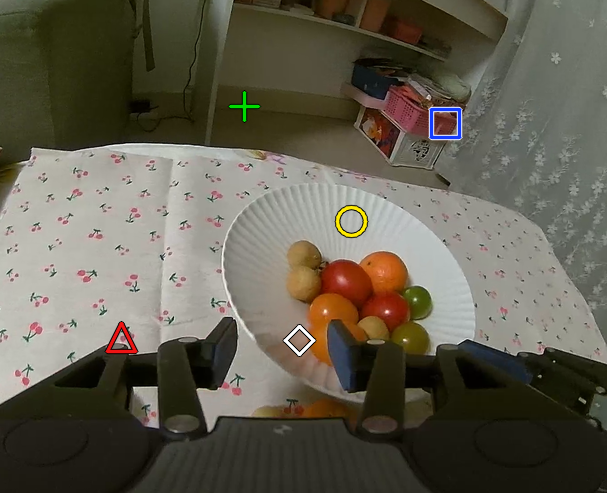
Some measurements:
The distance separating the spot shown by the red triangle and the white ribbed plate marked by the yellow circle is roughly 223 millimetres.
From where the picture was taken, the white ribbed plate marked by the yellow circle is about 316 millimetres away.
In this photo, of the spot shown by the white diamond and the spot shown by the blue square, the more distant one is the spot shown by the blue square.
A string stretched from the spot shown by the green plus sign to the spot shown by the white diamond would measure 1228 millimetres.
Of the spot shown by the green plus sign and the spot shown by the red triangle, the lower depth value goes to the spot shown by the red triangle.
